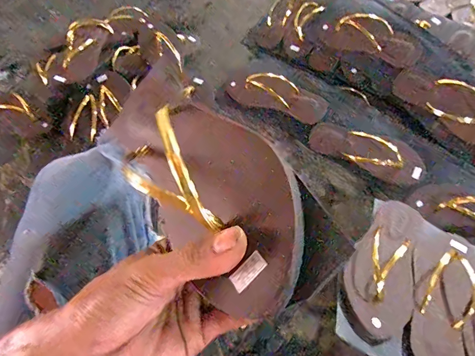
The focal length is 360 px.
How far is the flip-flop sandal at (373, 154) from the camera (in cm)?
77.1
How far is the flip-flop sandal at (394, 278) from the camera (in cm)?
54.3
